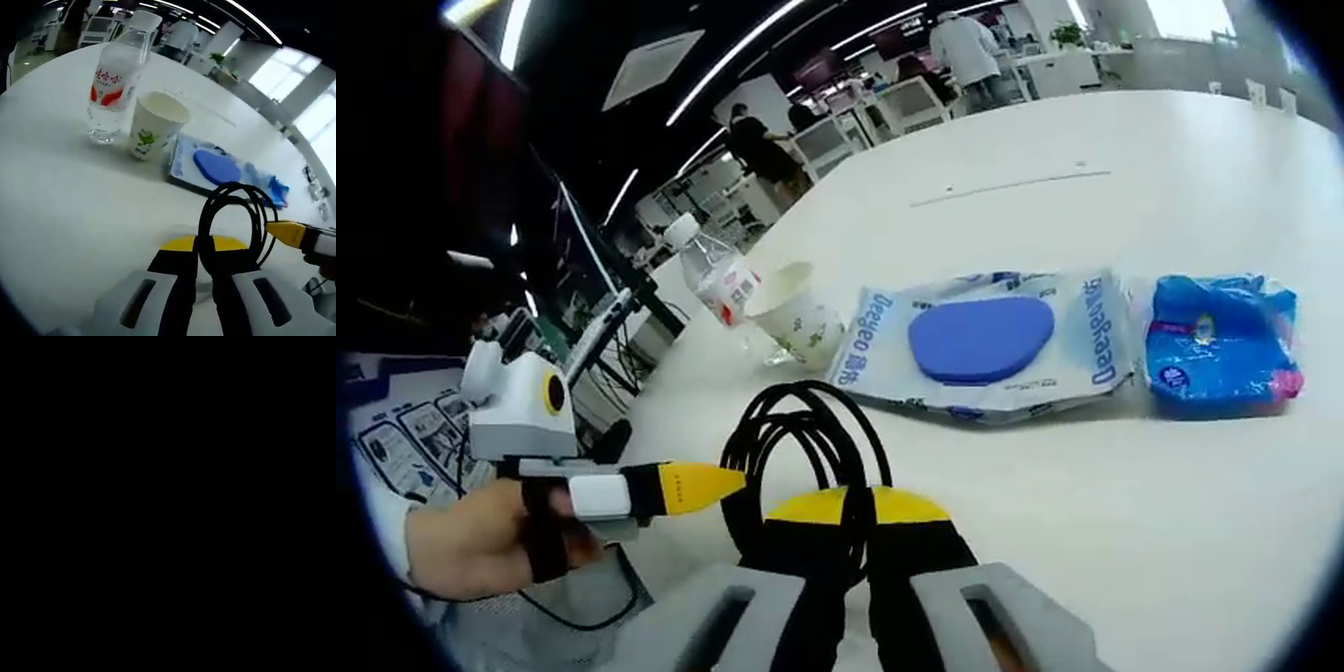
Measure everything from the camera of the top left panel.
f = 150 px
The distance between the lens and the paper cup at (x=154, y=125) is 6.4 inches.
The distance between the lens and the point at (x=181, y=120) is 7.2 inches.
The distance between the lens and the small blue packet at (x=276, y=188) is 12.1 inches.
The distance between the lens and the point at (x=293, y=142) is 74.8 inches.
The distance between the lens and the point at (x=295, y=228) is 4.0 inches.
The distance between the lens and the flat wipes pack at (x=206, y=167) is 9.8 inches.
